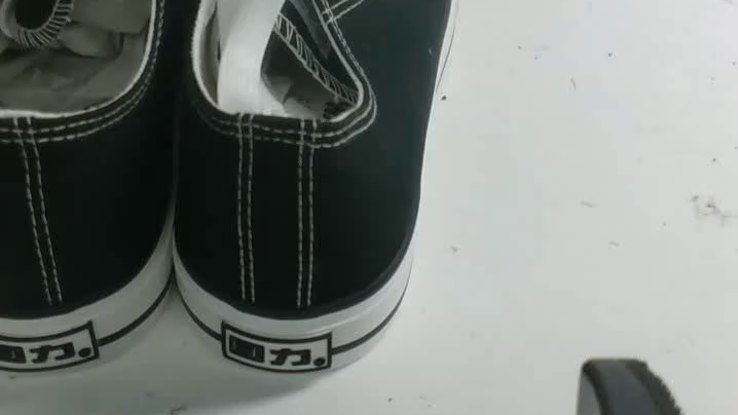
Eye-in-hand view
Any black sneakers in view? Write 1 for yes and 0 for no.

1

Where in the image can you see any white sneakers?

white sneakers not found

